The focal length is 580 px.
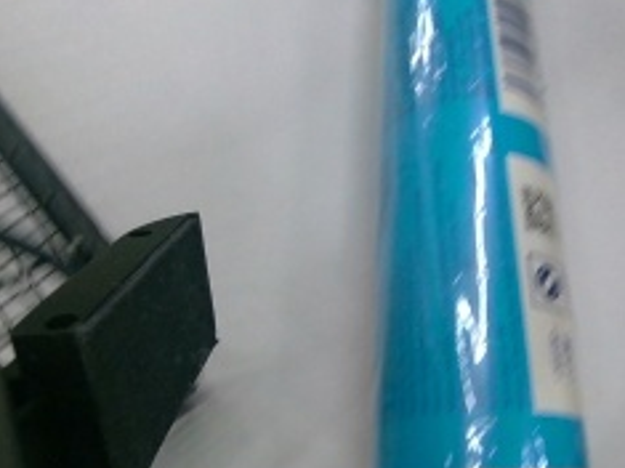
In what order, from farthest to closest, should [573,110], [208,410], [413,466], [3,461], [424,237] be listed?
1. [573,110]
2. [208,410]
3. [424,237]
4. [413,466]
5. [3,461]

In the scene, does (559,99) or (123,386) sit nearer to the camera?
(123,386)

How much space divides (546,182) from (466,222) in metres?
0.031

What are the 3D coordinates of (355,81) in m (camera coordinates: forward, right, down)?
(0.249, 0.019, -0.065)

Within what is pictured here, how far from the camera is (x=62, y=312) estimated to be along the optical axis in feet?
0.246

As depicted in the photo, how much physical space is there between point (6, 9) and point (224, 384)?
0.193 m

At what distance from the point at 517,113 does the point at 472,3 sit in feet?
0.149

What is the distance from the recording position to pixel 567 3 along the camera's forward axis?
0.269 meters

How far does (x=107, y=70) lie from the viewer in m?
0.256

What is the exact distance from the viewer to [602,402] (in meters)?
0.184

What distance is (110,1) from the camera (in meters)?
0.273

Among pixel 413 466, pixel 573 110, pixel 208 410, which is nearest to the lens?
pixel 413 466

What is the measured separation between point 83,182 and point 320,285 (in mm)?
98

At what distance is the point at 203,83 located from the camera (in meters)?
0.251

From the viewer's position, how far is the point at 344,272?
0.210 m

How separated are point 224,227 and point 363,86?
85 millimetres

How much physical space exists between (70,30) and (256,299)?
0.489 feet

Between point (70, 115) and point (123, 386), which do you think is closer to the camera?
point (123, 386)

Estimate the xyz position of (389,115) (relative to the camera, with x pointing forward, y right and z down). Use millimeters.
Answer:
(194, 26, -39)

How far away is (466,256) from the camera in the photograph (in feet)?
0.501

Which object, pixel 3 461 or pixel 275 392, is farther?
pixel 275 392

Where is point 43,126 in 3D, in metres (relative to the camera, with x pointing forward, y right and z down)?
(0.243, -0.103, -0.042)

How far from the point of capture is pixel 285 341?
0.658ft
